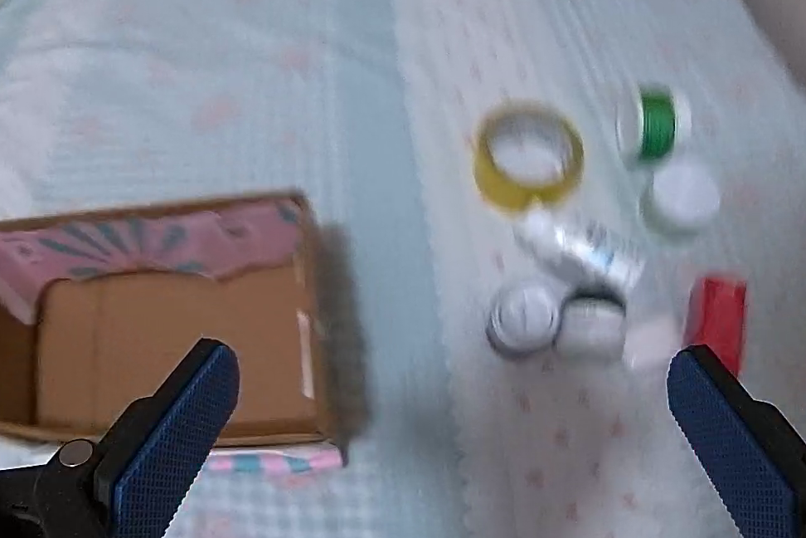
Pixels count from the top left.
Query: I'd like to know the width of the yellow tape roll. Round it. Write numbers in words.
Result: ten centimetres
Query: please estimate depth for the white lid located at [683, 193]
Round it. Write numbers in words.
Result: forty-three centimetres
